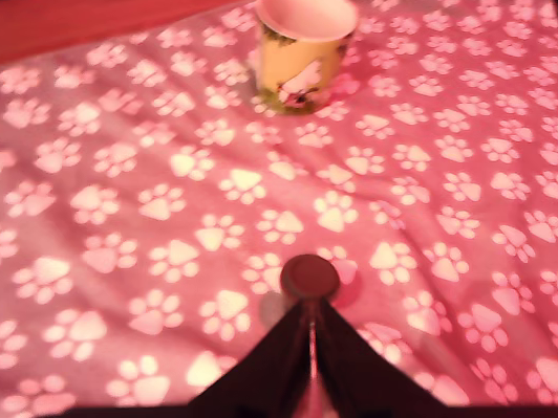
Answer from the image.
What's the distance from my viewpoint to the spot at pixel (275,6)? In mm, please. 408 mm.
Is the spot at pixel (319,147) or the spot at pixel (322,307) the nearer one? The spot at pixel (322,307).
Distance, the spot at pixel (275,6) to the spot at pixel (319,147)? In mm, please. 127 mm.
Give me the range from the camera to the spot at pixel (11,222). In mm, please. 321 mm.
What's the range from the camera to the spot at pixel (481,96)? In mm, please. 475 mm.
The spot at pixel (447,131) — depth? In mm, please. 435 mm.
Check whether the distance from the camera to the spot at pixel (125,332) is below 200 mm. Nope.
